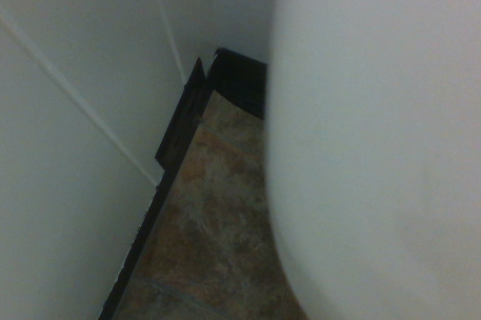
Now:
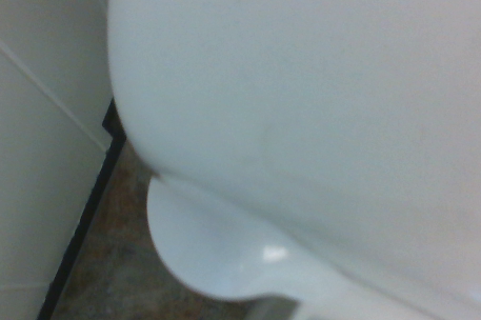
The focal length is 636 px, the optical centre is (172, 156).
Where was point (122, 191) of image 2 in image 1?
[170, 233]
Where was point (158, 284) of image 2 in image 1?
out of view
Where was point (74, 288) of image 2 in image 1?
out of view
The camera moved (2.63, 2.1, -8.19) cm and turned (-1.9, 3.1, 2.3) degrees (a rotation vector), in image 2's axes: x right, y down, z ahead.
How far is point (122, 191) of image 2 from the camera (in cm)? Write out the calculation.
Match in image 1: (170, 233)
Lens distortion: small
Corrected for the turn = (170, 233) rotated by (1.9, -3.1, -2.3) degrees = (138, 212)
Parallax in y = 212 - 191 = 21 px
Pixels from centre = 212 - 156 = 56 px
Depth = (focal length × move down - pixels from centre × move ahead) / parallax = (636 × 2.1 - 56 × (-8.19)) / 21 = (1335.6 - (-458.64)) / 21 = 1794.24 / 21 = 85.4 cm
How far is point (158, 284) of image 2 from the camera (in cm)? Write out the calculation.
Match in image 1: out of view, so can't triangulate
Depth by eye ≈ 84.2 cm
